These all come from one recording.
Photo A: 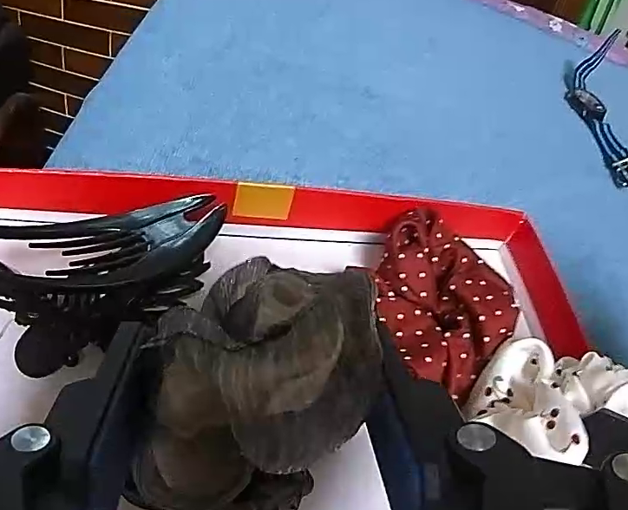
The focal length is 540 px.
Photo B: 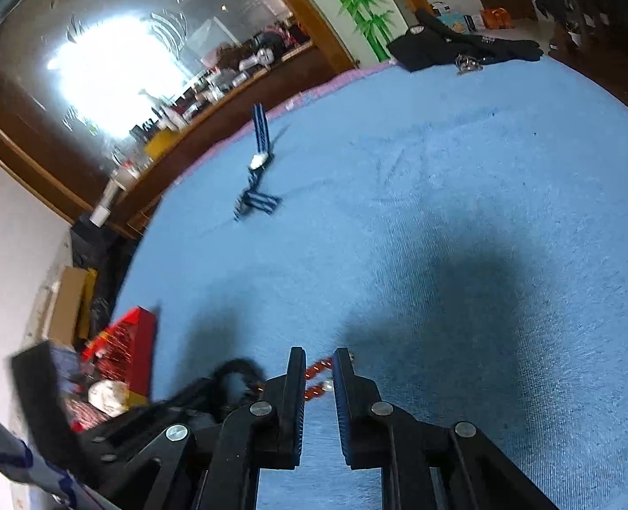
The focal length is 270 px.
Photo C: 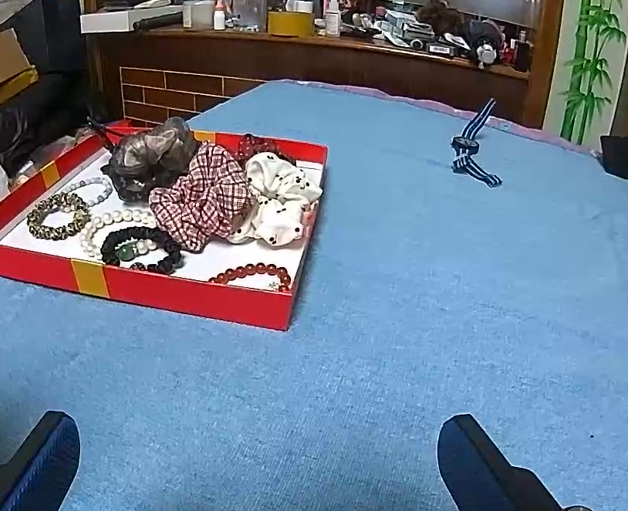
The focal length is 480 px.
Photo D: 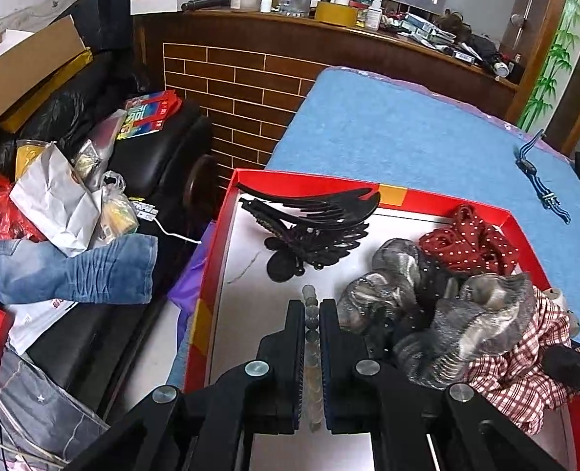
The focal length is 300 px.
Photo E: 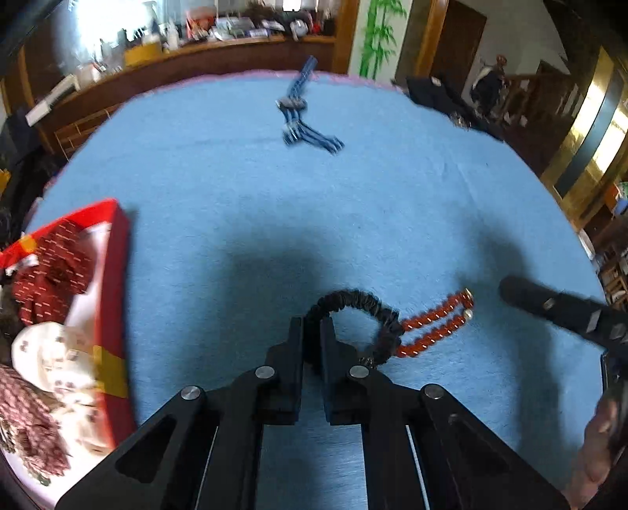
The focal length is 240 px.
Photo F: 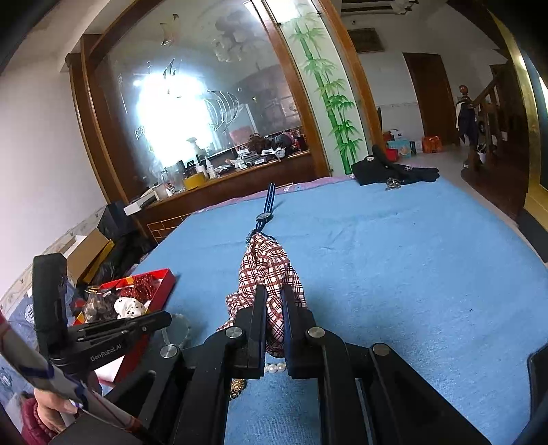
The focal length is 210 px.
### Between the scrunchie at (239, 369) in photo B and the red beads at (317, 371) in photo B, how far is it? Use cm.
7.2

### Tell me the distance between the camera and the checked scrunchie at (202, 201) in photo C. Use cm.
34.9

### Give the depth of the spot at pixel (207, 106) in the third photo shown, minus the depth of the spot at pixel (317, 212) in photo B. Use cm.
90.3

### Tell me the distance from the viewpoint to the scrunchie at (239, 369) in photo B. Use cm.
19.8

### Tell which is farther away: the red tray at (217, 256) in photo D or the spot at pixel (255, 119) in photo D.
spot at pixel (255, 119) in photo D

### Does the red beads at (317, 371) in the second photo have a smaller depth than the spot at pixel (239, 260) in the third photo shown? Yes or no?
yes

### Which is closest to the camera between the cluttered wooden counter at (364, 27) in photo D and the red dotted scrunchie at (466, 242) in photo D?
red dotted scrunchie

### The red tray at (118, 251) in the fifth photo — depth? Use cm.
13.3

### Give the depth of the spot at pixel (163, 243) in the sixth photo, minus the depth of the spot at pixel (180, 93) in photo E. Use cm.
30.8

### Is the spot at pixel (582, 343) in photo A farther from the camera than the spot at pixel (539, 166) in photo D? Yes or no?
no

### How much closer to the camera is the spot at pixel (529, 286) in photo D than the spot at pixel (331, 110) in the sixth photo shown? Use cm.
67.4

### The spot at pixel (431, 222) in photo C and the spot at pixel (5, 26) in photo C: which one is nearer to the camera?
spot at pixel (431, 222) in photo C

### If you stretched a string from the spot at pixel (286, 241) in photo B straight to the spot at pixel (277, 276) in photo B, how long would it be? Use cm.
3.7

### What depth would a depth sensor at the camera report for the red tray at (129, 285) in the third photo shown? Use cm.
29.5

